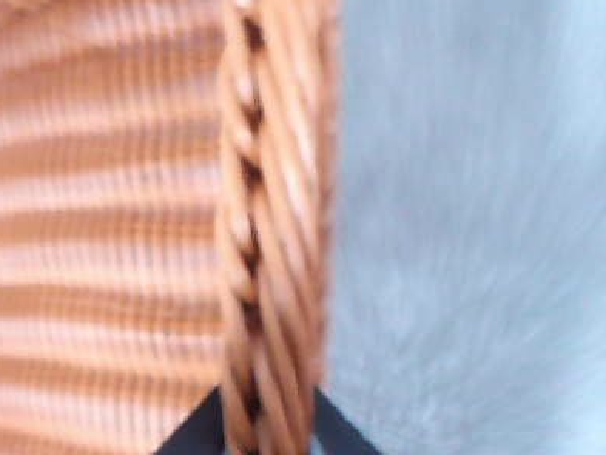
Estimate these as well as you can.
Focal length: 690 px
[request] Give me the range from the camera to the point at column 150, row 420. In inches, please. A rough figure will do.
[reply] About 7 in
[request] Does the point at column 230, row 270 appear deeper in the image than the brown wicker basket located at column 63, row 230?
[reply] No
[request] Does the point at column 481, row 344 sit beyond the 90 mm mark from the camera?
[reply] Yes
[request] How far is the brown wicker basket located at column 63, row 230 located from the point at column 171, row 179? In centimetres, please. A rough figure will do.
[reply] About 4 cm
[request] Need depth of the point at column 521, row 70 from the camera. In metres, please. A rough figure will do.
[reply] About 0.20 m
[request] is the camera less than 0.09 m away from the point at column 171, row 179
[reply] No
